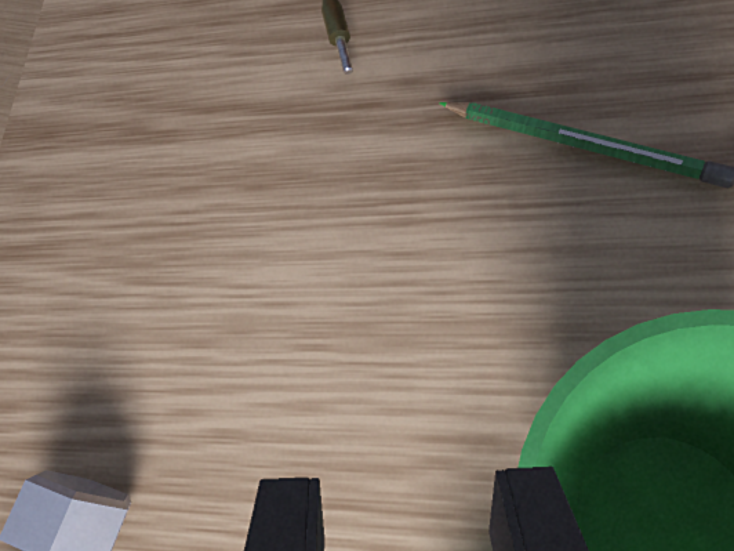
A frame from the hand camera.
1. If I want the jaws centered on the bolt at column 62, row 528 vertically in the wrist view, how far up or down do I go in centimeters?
down: 8.1
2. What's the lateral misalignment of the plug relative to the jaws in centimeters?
left: 1.3
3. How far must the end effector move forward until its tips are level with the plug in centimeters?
20.8
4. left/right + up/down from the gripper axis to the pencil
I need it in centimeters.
right: 7.7 / up: 0.2
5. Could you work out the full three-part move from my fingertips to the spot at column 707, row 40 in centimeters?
right: 12.1 / up: 3.0 / forward: 17.1
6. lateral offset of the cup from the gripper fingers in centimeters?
right: 8.7
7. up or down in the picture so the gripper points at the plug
up
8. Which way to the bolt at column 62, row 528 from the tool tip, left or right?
left
